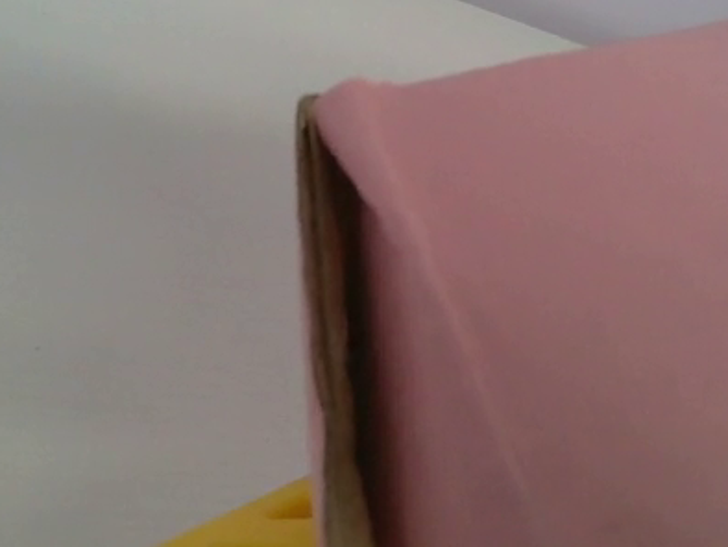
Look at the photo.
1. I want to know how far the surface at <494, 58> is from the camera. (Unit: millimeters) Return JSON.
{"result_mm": 495}
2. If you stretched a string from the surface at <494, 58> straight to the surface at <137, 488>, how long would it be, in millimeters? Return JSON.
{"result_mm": 373}
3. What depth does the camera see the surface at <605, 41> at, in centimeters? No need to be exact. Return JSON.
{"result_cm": 64}
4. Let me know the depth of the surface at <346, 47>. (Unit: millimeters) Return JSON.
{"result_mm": 423}
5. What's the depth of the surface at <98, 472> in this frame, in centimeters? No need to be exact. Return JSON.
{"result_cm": 24}
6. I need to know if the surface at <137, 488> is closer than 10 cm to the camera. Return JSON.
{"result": false}
